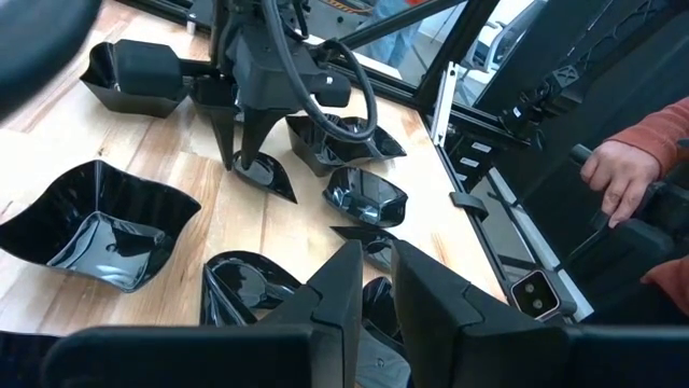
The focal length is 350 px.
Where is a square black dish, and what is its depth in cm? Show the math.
Location: (99, 227)
Endpoints: (79, 273), (117, 169)
Size in the image = sqrt((117 - 79)^2 + (273 - 169)^2) = 111 px
True size ≈ 7.5 cm
Depth = focal length * true size / size in the image = 350 * 7.5 / 111 = 23.6 cm
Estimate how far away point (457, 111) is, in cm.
69.5
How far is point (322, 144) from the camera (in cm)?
41.8
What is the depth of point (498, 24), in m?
3.002
